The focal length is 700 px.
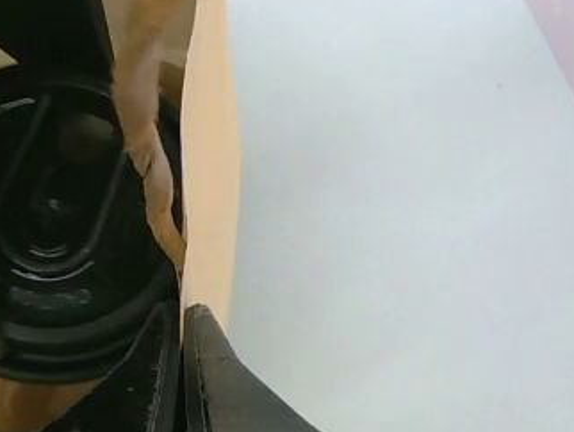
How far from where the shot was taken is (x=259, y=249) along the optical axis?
0.459 meters

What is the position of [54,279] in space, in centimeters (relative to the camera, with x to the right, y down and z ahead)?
(-6.2, 1.7, 18.4)

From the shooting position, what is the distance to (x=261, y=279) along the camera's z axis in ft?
1.485

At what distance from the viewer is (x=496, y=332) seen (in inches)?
19.99

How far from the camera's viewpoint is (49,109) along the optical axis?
195mm

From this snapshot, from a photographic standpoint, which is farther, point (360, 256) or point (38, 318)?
point (360, 256)

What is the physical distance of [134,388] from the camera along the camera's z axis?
0.317 feet

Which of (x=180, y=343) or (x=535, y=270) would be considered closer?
(x=180, y=343)

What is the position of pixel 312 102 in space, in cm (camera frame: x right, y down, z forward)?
(1.8, -8.0, 51.0)

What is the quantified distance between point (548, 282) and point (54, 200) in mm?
433

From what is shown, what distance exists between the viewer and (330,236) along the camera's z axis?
0.482 meters

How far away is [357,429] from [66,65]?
0.320 m

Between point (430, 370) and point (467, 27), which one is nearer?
point (430, 370)

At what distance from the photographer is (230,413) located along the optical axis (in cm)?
8.9

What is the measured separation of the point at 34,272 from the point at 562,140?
498 millimetres

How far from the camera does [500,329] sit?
0.510 m

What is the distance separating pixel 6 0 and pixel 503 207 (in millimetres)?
428

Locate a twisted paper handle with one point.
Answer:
[166,11]
